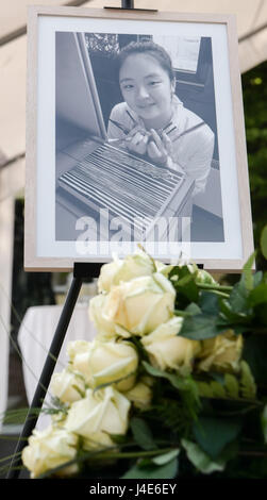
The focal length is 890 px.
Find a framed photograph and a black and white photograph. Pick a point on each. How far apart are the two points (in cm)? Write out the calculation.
Framed photograph: pixel (135, 138), depth ≈ 183.7 cm
Black and white photograph: pixel (136, 136), depth ≈ 184.0 cm
Gap in the image plane ≈ 0.5 cm
Depth gap = 184.0 - 183.7 = 0.3 cm
Straight-line distance = √(gap in the image plane² + depth gap²) = √(0.5² + 0.3²) = 0.6 cm
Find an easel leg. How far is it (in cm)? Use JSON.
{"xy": [47, 372], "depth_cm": 165.1}
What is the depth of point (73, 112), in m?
1.83
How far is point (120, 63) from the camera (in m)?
1.89
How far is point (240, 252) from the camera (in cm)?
176.6
